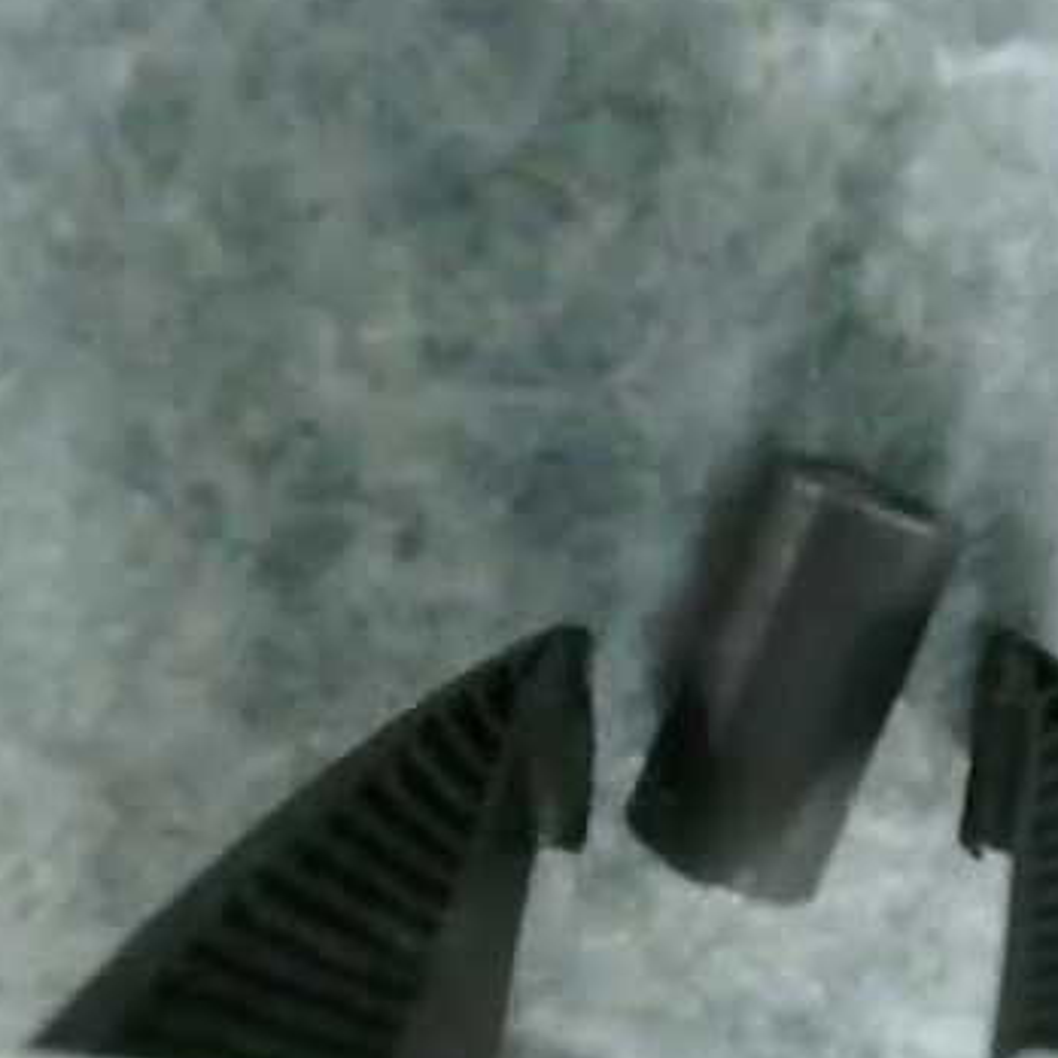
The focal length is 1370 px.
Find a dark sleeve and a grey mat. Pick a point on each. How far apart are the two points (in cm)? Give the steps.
Dark sleeve: pixel (798, 615), depth ≈ 11.5 cm
Grey mat: pixel (147, 144), depth ≈ 13.0 cm
Gap across the image ≈ 7.4 cm
Depth gap = 13.0 - 11.5 = 1.5 cm
Straight-line distance = √(gap across the image² + depth gap²) = √(7.4² + 1.5²) = 7.6 cm
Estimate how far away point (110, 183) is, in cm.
13.1
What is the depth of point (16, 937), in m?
0.14
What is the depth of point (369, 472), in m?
0.13
